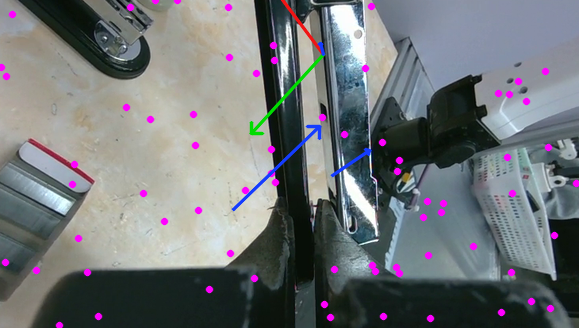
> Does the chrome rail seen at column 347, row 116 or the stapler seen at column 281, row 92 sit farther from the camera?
The chrome rail
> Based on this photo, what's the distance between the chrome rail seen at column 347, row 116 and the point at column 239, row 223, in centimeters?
18.0cm
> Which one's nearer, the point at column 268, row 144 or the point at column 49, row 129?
The point at column 49, row 129
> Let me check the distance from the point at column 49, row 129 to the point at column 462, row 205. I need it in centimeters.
72.8cm
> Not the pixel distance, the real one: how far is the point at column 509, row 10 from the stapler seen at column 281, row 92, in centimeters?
66.5cm
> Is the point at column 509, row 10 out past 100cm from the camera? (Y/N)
N
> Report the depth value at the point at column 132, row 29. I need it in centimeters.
21.0cm
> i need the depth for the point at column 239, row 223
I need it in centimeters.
28.0cm
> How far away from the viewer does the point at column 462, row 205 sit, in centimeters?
71.1cm
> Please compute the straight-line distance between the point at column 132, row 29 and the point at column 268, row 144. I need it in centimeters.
15.0cm
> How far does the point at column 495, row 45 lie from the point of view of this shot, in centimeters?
62.5cm
